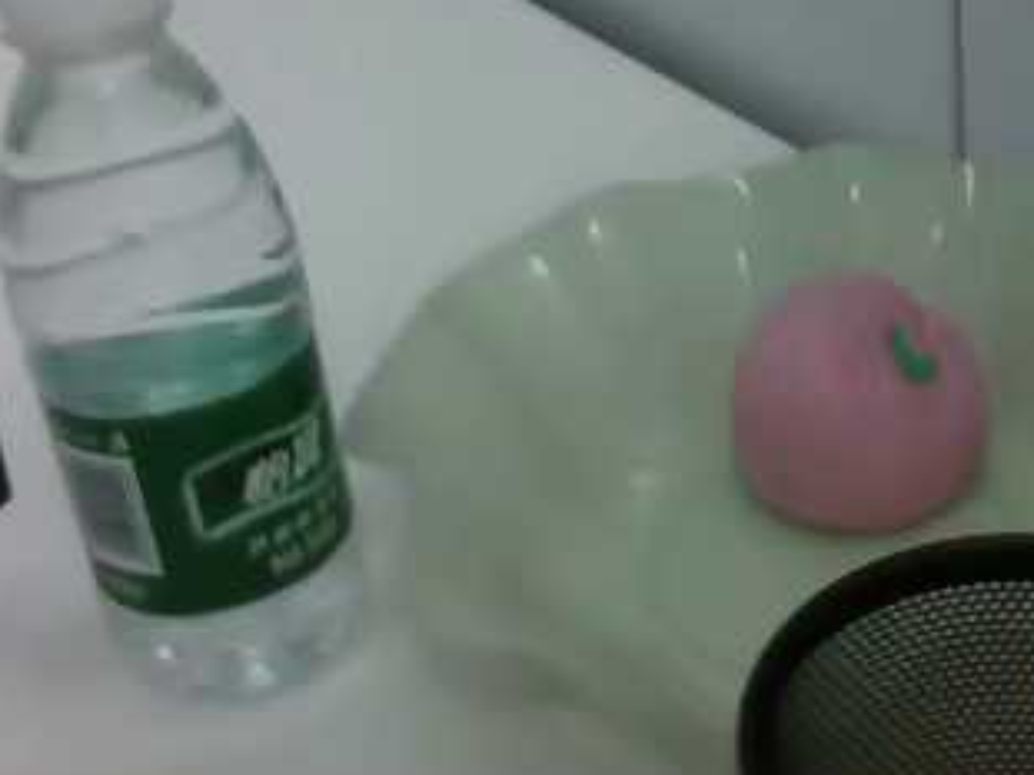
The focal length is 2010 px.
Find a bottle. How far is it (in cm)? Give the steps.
Pixel: (154, 281)
Endpoints: (22, 332), (301, 270)
Span in pixels = sqrt((301 - 22)^2 + (332 - 270)^2) = 286 px
True span: about 5.7 cm
Distance from the camera = focal length * true span / span in pixels = 2010 * 5.7 / 286 = 40.1 cm
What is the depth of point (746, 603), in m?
0.475
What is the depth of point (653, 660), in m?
0.388
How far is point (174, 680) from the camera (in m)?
0.456
